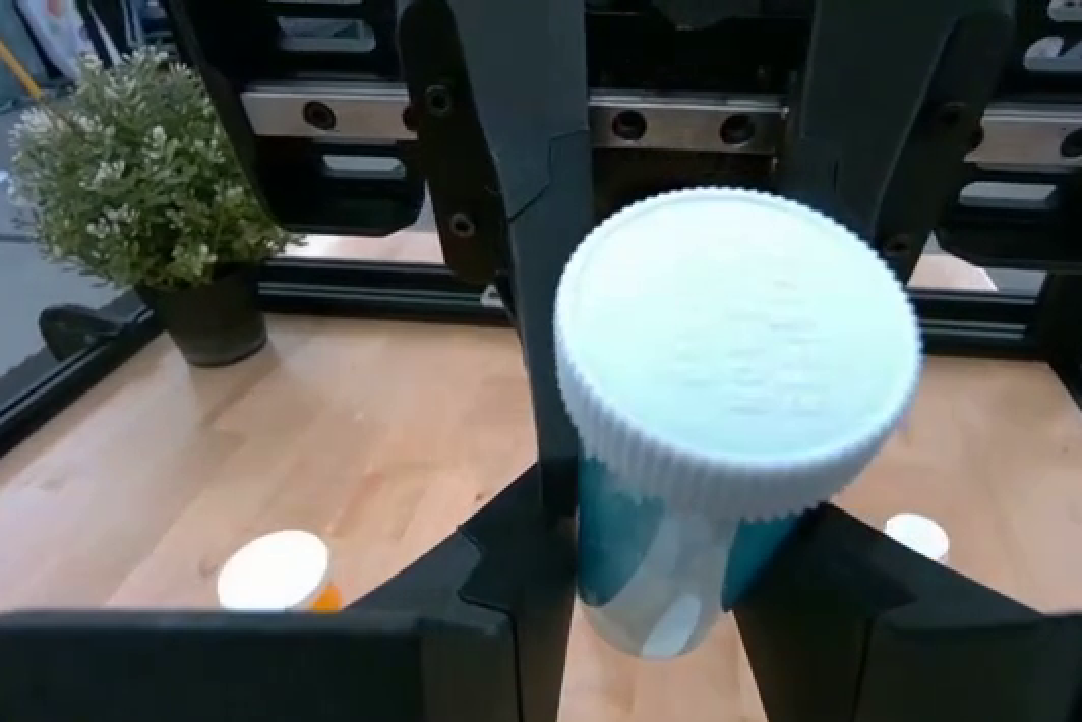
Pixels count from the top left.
grip width for the white cap seen at [737, 336]: 0.025 m
